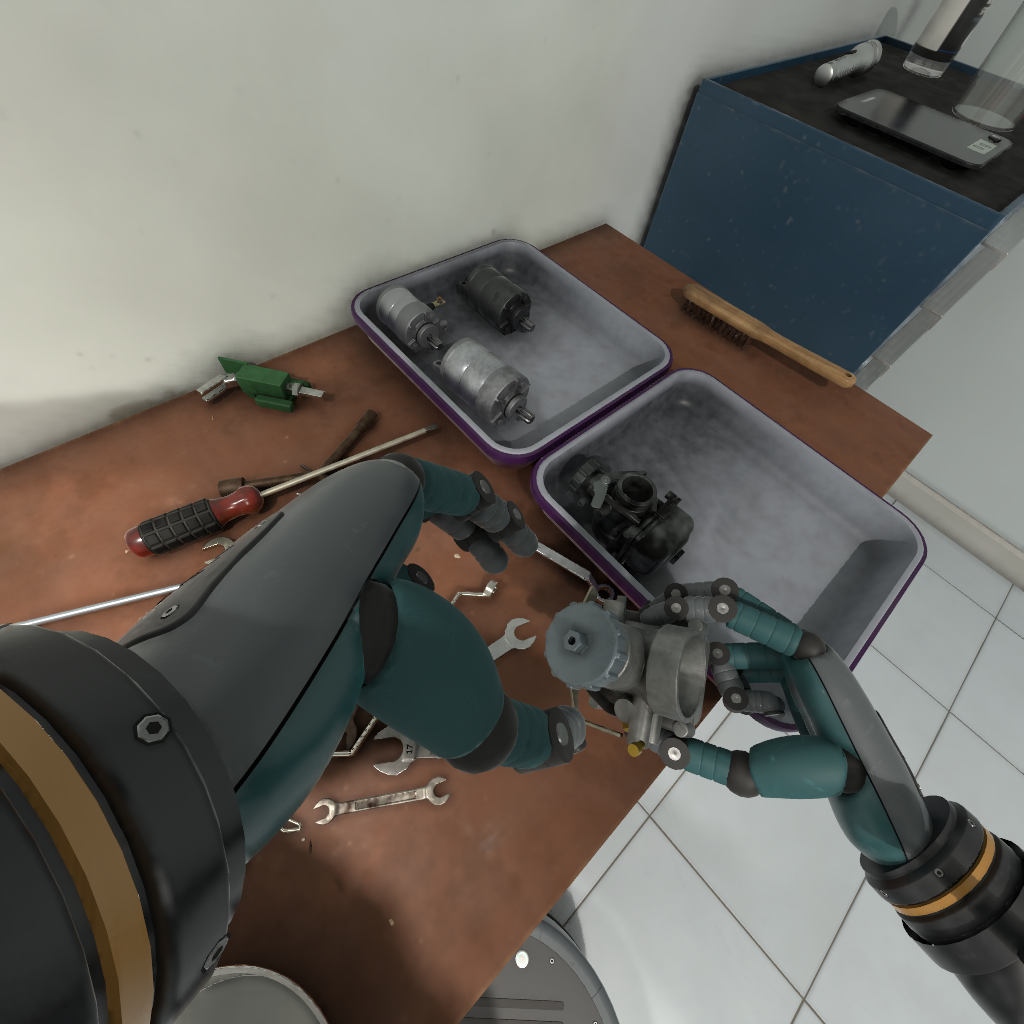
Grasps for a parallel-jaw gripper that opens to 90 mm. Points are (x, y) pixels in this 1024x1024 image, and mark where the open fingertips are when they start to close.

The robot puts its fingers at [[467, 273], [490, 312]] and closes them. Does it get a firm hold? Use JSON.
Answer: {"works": false, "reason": "finger_hits_object"}

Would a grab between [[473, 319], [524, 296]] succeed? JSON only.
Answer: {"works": true}

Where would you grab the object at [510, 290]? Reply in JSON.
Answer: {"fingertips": [[483, 319], [537, 310]]}

